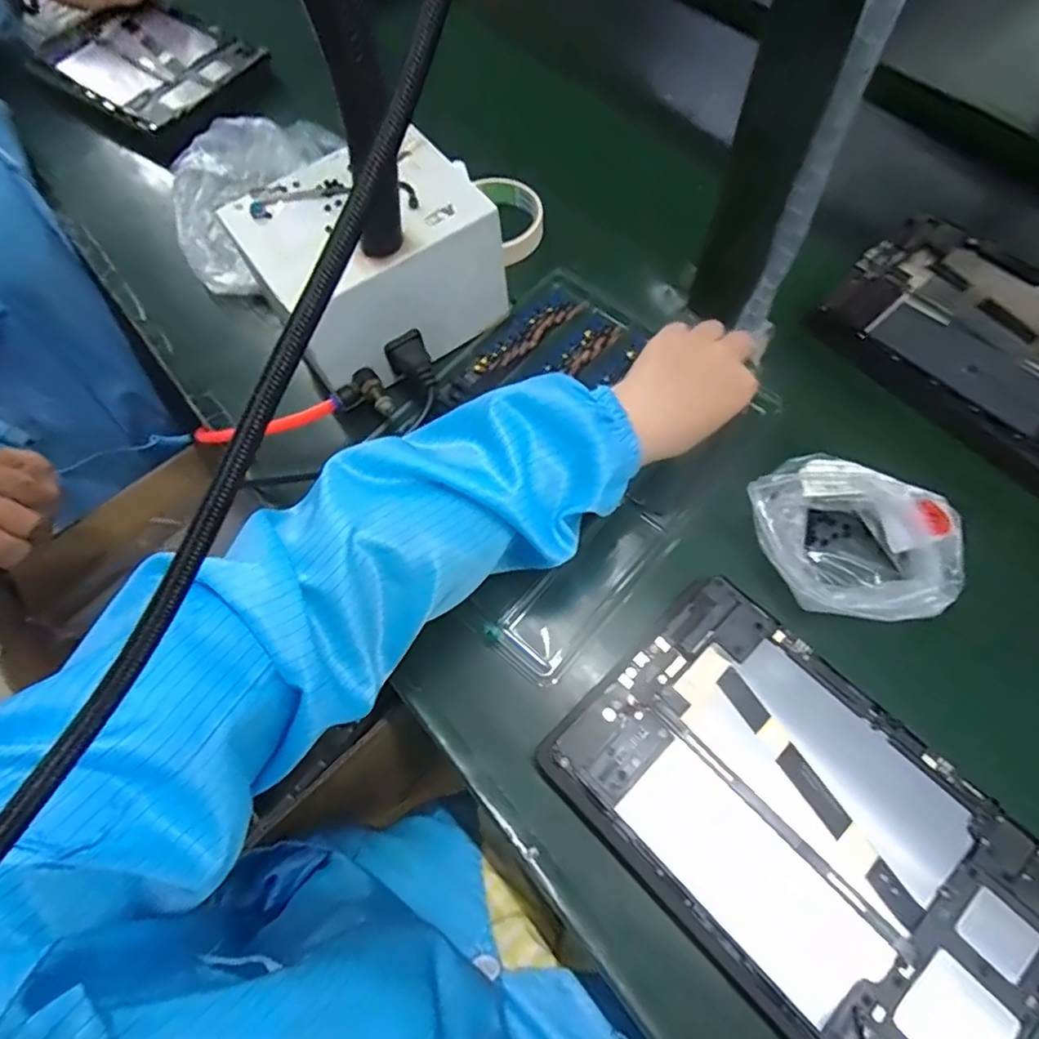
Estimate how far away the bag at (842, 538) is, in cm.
37.4
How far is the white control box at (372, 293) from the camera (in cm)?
45.0
